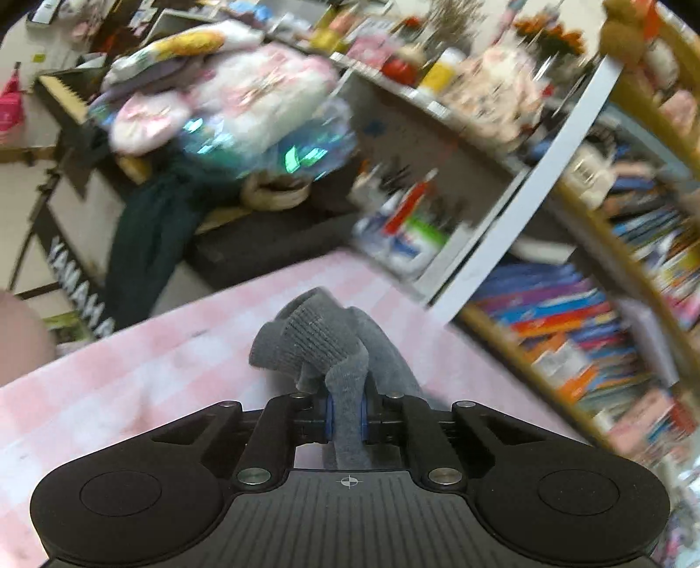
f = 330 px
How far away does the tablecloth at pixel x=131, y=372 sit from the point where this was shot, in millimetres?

153 millimetres

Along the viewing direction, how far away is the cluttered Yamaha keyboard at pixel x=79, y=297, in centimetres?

59.4 centimetres

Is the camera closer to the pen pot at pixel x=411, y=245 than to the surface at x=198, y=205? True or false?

False

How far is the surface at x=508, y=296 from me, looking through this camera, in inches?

23.0 inches

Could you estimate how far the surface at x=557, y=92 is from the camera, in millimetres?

456 millimetres

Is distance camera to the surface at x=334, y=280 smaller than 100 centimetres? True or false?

True

